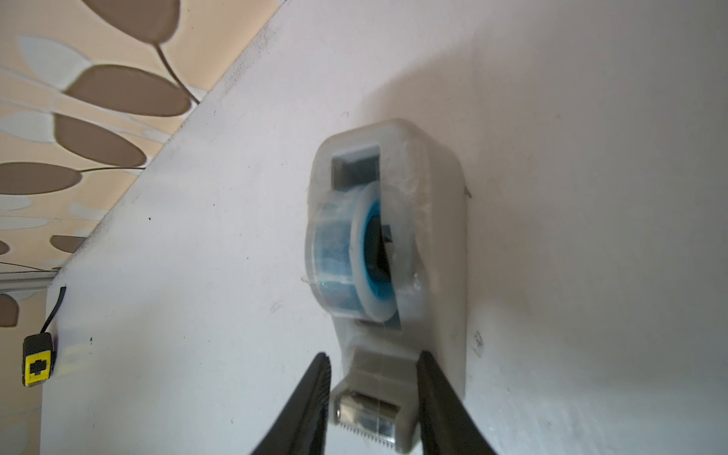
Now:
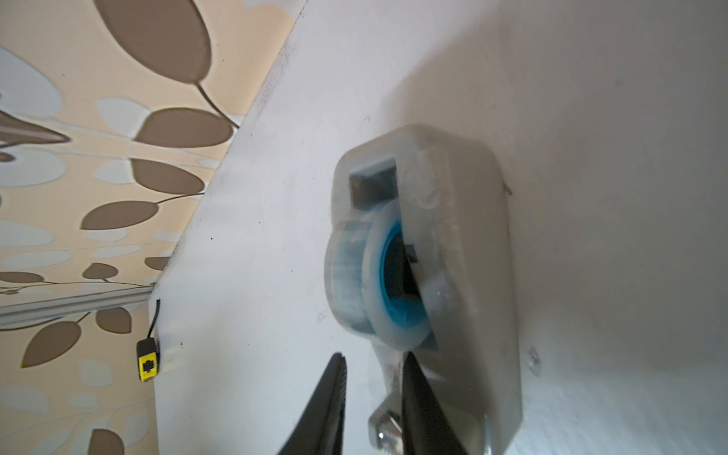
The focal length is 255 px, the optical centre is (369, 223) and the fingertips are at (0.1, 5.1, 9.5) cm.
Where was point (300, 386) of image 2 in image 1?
[244, 380]
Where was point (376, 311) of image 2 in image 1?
[358, 283]
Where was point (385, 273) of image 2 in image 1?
[364, 250]
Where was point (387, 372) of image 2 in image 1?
[349, 353]
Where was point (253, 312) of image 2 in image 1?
[195, 302]
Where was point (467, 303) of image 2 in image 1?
[431, 281]
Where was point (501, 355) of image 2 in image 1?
[452, 336]
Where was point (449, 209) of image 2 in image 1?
[425, 195]
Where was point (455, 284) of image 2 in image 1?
[424, 264]
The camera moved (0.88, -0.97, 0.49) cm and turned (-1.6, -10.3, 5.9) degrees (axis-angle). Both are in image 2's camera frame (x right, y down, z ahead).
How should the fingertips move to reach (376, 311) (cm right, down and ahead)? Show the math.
In image 1: (358, 283)
Lens distortion: small
Without the rotation = (358, 283) rotated by (1.6, 10.3, -5.9) degrees = (410, 275)
Shift in y = 275 − 311 = -36 px
Pixels from centre = 275 − 223 = 52 px
Depth = (focal length × move down − pixels from centre × move ahead) ÷ shift = (255 × (-0.97) − 52 × 0.49) ÷ (-36) = (-247.35 − 25.48) ÷ (-36) = -272.83 ÷ (-36) = 7.6 cm
Right of the camera ≈ 0.2 cm
Down from the camera ≈ 2.4 cm
From the fingertips = (right, down, depth) − fingertips = (0.2, 2.4, 7.6) − (0.1, 5.1, 9.5) = (0.1, -2.7, -1.9) cm
Between the fingers? no
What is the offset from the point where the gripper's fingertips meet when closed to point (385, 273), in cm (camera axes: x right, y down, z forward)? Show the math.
In image 1: (364, 250)
Lens distortion: small
Without the rotation = (364, 250) rotated by (1.6, 10.3, -5.9) degrees = (413, 241)
Shift in y = 241 − 273 = -32 px
Pixels from centre = 241 − 223 = 18 px
Depth = (focal length × move down − pixels from centre × move ahead) ÷ shift = (255 × (-0.97) − 18 × 0.49) ÷ (-32) = (-247.35 − 8.82) ÷ (-32) = -256.17 ÷ (-32) = 8.0 cm
Right of the camera = (x − centre x) × depth ÷ focal length = (385 − 369) × 8.0 ÷ 255 = 0.5 cm
Down from the camera = (y − centre y) × depth ÷ focal length = (273 − 223) × 8.0 ÷ 255 = 1.6 cm
From the fingertips = (right, down, depth) − fingertips = (0.5, 1.6, 8.0) − (0.1, 5.1, 9.5) = (0.4, -3.5, -1.5) cm
Between the fingers? no
